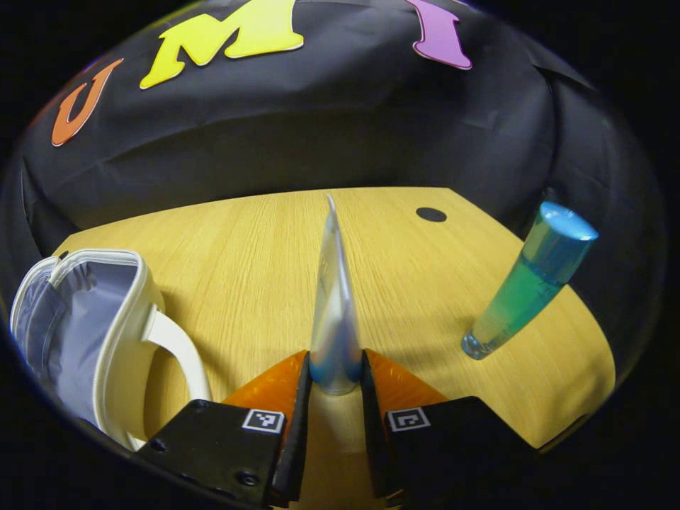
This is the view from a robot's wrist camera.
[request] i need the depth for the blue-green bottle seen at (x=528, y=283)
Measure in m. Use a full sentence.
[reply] From the viewpoint of this photo, the blue-green bottle seen at (x=528, y=283) is 0.094 meters away.
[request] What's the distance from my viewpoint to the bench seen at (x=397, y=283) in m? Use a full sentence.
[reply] The range from the camera to the bench seen at (x=397, y=283) is 0.224 meters.
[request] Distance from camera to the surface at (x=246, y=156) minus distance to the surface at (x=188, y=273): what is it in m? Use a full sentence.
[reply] Depth-wise, the surface at (x=246, y=156) exceeds the surface at (x=188, y=273) by 0.128 meters.
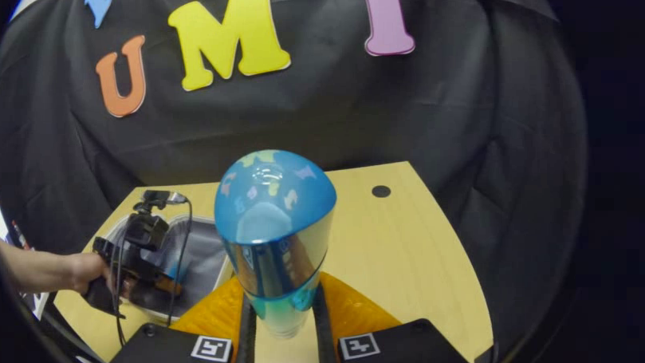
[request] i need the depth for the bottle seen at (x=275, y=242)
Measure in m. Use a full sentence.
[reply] From the viewpoint of this photo, the bottle seen at (x=275, y=242) is 0.064 meters away.
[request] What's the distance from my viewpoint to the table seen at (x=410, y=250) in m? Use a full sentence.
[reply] The range from the camera to the table seen at (x=410, y=250) is 0.492 meters.
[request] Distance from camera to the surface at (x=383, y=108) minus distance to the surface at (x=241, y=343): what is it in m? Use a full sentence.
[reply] Depth-wise, the surface at (x=383, y=108) exceeds the surface at (x=241, y=343) by 0.633 meters.
